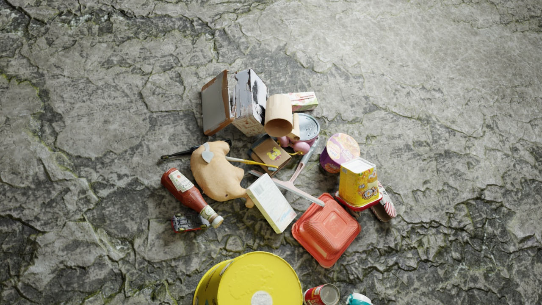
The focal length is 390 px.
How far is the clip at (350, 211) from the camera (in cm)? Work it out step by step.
Edge pixels: (334, 195), (360, 217)
True size ≈ 10.5 cm
Size in the image = √((360 − 334)² + (217 − 195)²) = 34 px
Depth = focal length × true size ÷ size in the image = 390 × 10.5 ÷ 34 = 120.4 cm
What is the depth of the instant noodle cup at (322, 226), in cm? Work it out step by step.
Edge pixels: (305, 210), (345, 249)
True size ≈ 16.3 cm
Size in the image = √((345 − 305)² + (249 − 210)²) = 56 px
Depth = focal length × true size ÷ size in the image = 390 × 16.3 ÷ 56 = 113.5 cm
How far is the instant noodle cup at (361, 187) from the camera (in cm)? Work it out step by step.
Edge pixels: (358, 157), (358, 211)
True size ≈ 15.9 cm
Size in the image = 211 − 157 = 54 px
Depth = focal length × true size ÷ size in the image = 390 × 15.9 ÷ 54 = 114.8 cm
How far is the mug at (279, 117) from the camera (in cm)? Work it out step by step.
Edge pixels: (281, 93), (281, 137)
True size ≈ 13.0 cm
Size in the image = 137 − 93 = 44 px
Depth = focal length × true size ÷ size in the image = 390 × 13.0 ÷ 44 = 115.2 cm
